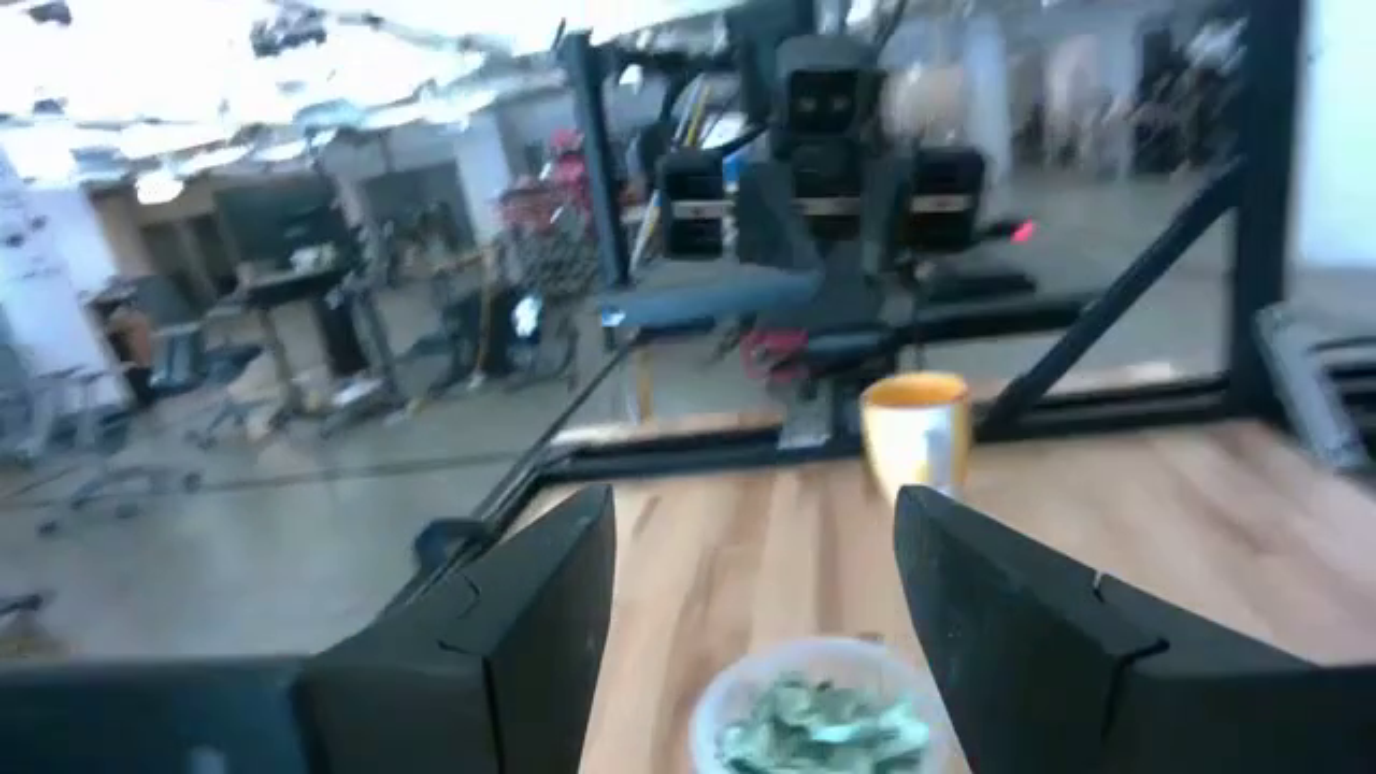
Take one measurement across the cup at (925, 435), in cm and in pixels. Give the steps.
Actual size ≈ 8.4 cm
Edges: (864, 437), (969, 434)
Size in the image = √((969 − 864)² + (437 − 434)²) = 105 px
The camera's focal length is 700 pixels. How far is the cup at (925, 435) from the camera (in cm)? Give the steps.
Distance = focal length × actual size ÷ size in the image = 700 × 8.4 ÷ 105 = 56.0 cm
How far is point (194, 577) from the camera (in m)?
2.690
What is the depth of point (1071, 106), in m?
3.114
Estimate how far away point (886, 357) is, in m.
0.685
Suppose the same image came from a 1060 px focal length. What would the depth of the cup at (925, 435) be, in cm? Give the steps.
Distance = focal length × actual size ÷ size in the image = 1060 × 8.4 ÷ 105 = 84.8 cm
